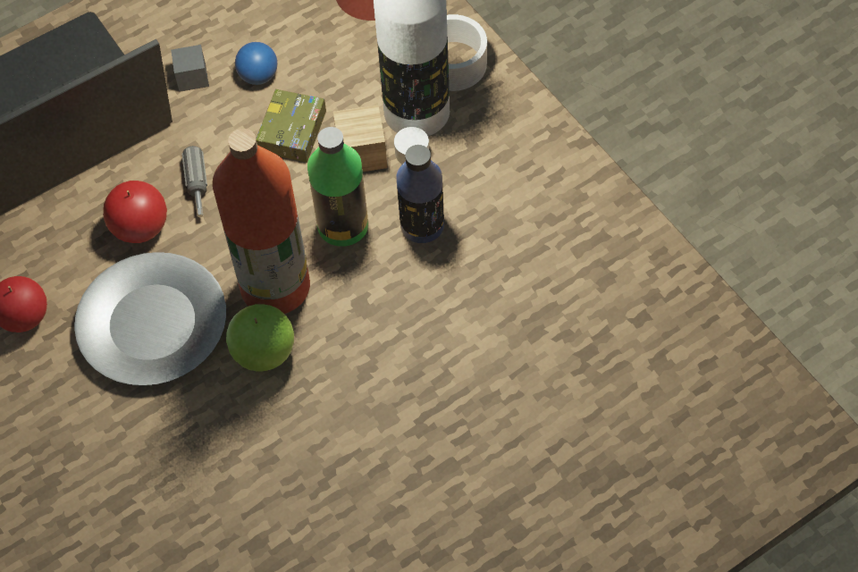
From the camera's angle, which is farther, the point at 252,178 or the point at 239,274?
the point at 239,274

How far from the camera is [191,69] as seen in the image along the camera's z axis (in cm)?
208.0

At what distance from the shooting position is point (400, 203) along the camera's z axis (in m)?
1.924

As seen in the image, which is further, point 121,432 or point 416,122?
point 416,122

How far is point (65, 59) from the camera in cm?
213.1

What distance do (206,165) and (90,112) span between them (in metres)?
0.185

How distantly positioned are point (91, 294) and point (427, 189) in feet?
1.442

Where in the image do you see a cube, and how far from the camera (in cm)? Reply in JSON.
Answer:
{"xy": [189, 68], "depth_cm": 208.1}

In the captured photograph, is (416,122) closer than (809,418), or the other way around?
(809,418)

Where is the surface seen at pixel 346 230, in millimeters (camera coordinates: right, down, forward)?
(-103, -70, 1950)

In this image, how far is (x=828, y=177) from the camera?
2.896m

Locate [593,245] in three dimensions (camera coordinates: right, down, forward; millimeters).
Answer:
(207, -51, 1971)

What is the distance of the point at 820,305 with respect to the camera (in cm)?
276.1

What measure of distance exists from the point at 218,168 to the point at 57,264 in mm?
348

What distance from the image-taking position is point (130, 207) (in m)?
1.935

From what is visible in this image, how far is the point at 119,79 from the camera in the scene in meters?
1.900

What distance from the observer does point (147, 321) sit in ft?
6.334

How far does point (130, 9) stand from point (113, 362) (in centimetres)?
56.3
